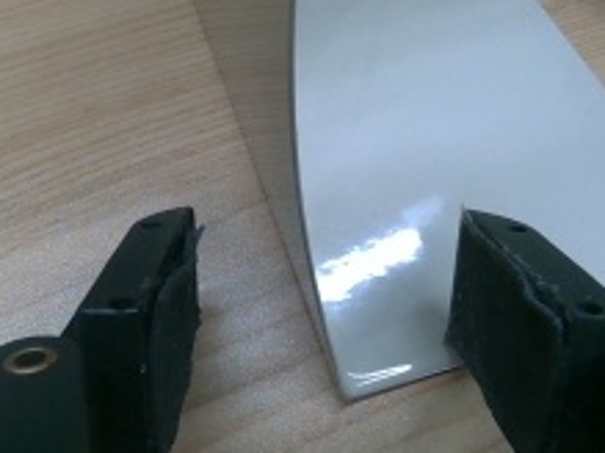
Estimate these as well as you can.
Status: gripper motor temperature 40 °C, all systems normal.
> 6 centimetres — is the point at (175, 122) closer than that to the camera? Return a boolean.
False
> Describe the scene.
Two black gripper fingers reach in from the bottom corners over a light surface with a wood-grain look. A glossy, pale grey, curved object lies between them and extends to the top right, with light glinting near its lower end.
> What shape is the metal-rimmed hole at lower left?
Round
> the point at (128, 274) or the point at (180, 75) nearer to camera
The point at (128, 274)
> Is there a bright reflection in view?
Yes, light is reflecting off the shiny pale object.
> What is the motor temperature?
The gripper motor temperature is 40 °C.
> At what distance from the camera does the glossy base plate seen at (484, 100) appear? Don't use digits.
Fourteen centimetres
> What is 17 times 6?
17 times 6 is 102.
